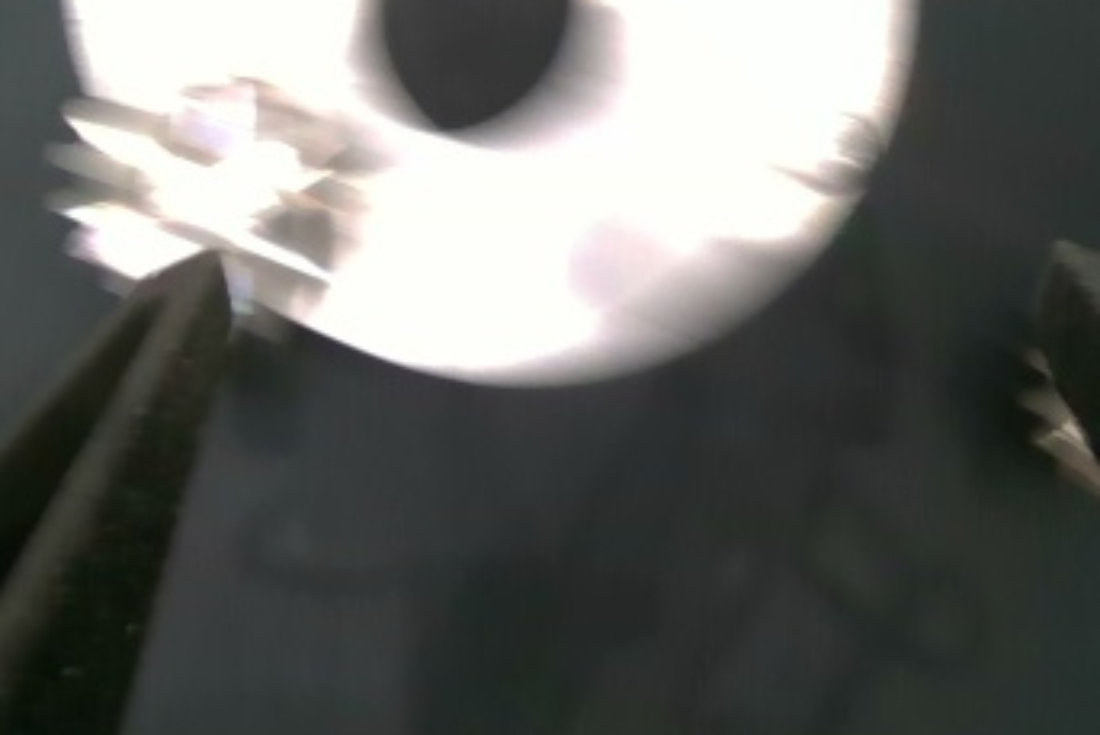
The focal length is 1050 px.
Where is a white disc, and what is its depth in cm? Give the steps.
Location: (569, 242)
Endpoints: (78, 67), (902, 67)
Apparent size = 902 − 78 = 824 px
Physical size ≈ 15.0 cm
Depth = focal length × physical size ÷ apparent size = 1050 × 15.0 ÷ 824 = 19.1 cm
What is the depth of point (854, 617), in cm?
21.7
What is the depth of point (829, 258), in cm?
19.9
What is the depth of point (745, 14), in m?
0.18
